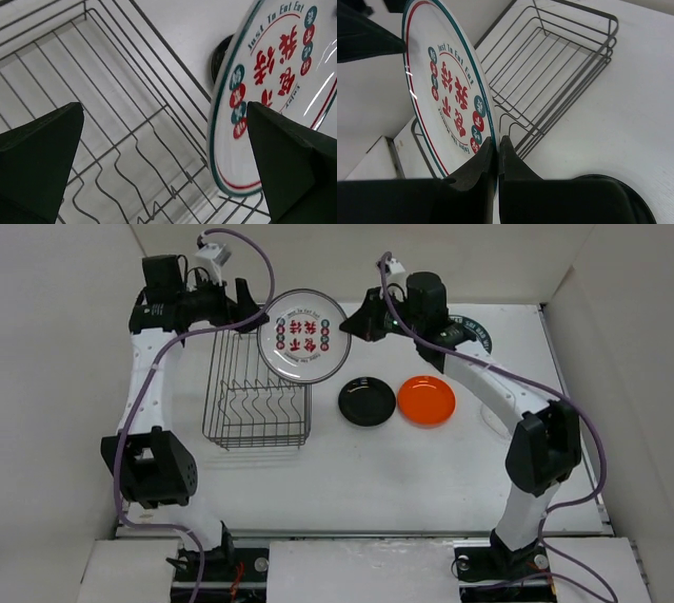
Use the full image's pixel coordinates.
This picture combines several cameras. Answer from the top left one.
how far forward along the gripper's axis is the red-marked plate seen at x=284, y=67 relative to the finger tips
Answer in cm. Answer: 7 centimetres
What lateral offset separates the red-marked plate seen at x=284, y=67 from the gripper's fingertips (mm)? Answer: 96 millimetres right
